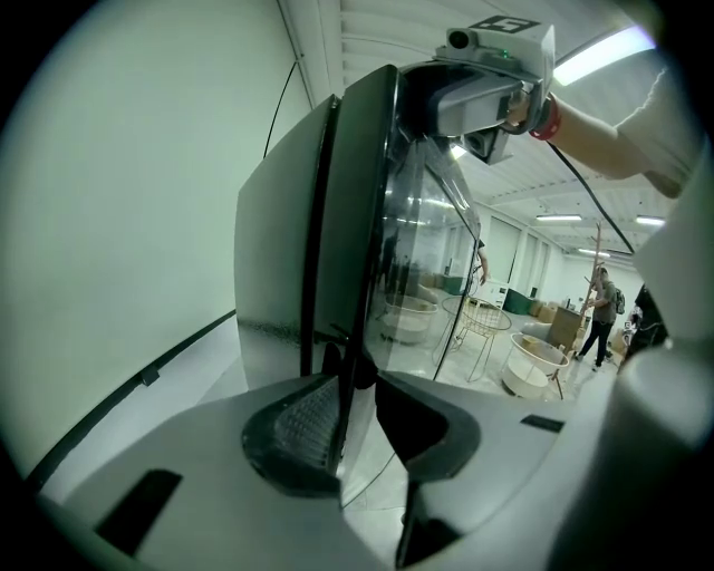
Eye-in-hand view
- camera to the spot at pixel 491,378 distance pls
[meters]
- Somewhere near 1.47 m.
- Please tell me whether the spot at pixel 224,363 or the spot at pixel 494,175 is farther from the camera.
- That would be the spot at pixel 494,175.
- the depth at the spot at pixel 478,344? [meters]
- 2.14 m, roughly.
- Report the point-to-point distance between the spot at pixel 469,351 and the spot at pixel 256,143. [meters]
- Just about 2.99 m.
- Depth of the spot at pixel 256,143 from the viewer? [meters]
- The camera is 0.78 m from the spot at pixel 256,143.
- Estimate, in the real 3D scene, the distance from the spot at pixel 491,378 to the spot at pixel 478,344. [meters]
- Around 0.75 m.
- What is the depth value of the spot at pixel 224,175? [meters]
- 0.63 m, roughly.
